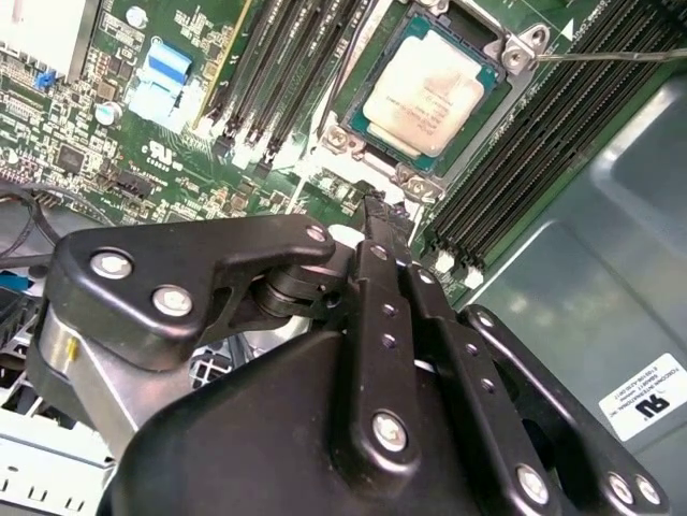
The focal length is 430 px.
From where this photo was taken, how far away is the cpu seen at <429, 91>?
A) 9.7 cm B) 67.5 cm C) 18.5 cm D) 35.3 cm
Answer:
C
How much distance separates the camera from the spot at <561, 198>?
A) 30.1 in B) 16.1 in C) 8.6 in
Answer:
C
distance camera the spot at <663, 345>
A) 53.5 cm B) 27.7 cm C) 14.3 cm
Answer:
C
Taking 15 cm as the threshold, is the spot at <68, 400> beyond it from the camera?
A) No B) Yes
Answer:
A
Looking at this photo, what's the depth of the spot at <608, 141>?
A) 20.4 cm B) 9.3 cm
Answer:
A
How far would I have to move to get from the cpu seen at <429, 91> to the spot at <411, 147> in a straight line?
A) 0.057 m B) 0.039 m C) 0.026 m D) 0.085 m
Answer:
C
